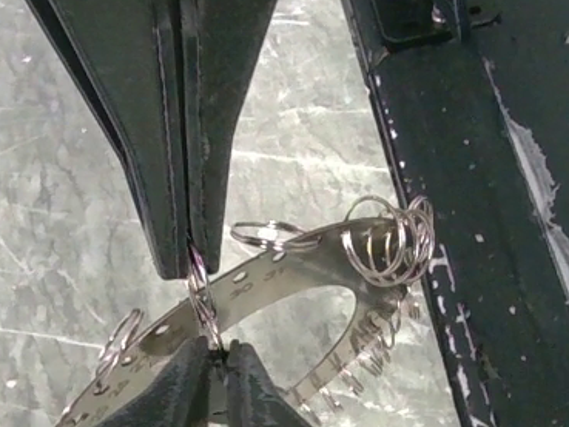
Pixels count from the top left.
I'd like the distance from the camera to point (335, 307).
It's roughly 13.5in from the lens.

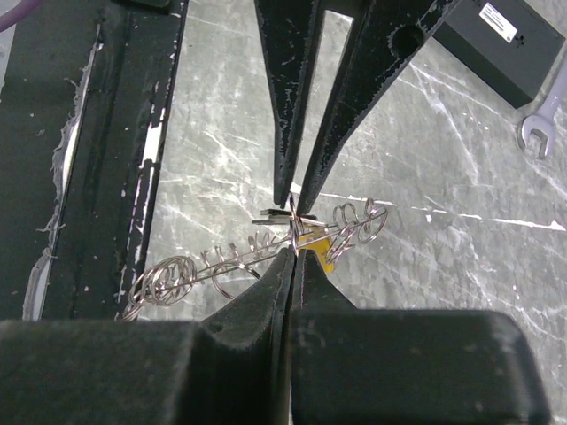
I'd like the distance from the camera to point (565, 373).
It's roughly 15.1in from the lens.

